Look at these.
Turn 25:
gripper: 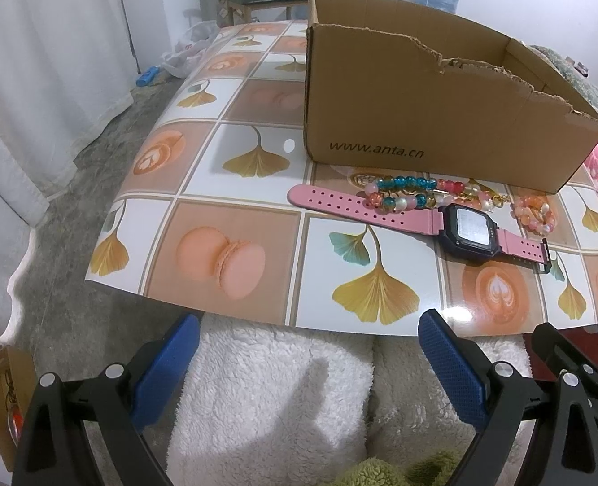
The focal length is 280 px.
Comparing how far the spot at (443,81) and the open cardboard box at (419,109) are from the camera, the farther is the open cardboard box at (419,109).
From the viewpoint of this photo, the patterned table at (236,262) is 166 mm away.
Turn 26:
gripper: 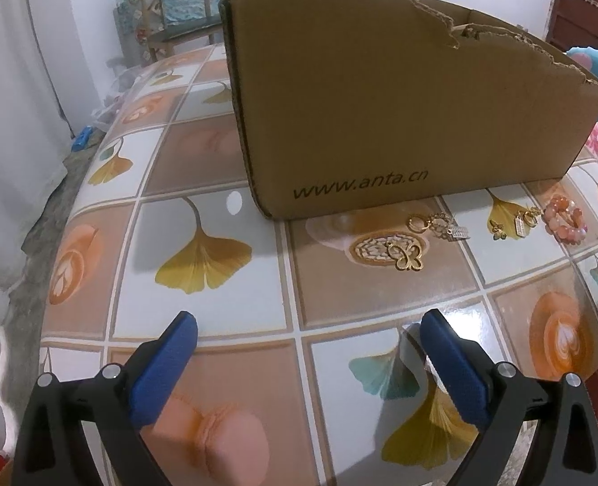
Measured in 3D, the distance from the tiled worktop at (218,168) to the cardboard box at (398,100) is 122 mm.
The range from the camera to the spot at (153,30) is 1044 mm.
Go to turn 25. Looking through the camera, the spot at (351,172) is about 209 mm away.
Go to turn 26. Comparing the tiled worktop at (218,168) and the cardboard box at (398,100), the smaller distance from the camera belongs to the cardboard box.
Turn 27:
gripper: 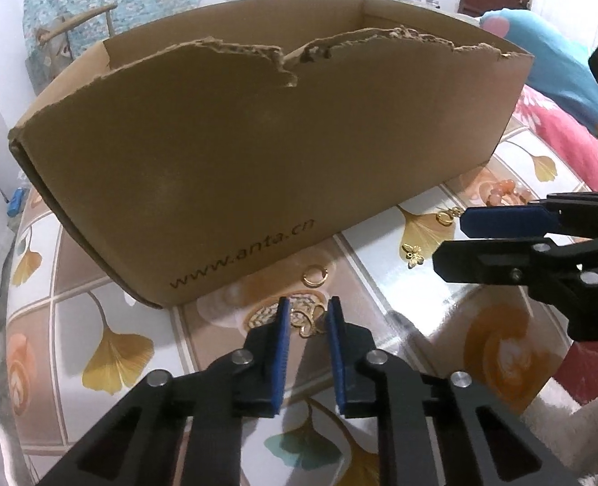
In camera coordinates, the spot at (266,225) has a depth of 117 mm.
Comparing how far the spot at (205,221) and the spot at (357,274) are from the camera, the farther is the spot at (357,274).
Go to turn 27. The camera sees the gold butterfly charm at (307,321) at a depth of 127 mm.
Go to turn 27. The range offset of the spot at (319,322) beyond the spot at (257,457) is 38 mm.
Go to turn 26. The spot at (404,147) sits 117 mm from the camera.
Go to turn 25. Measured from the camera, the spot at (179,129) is 235 mm away.
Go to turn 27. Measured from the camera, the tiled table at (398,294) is 133 mm away.
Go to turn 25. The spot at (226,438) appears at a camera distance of 131 mm.
